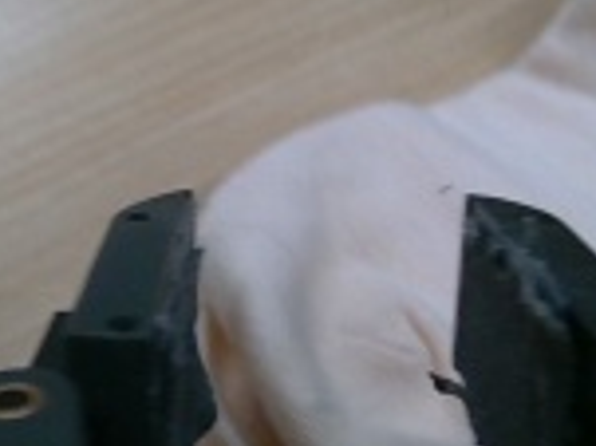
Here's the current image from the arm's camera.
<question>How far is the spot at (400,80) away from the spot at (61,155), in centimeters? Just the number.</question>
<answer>7.3</answer>
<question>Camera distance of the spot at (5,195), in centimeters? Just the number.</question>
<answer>15.2</answer>
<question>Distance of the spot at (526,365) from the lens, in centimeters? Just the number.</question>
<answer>8.7</answer>
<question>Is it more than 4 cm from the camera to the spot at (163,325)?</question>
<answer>Yes.</answer>
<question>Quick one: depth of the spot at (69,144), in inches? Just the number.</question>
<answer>6.4</answer>
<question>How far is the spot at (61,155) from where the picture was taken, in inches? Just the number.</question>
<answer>6.3</answer>
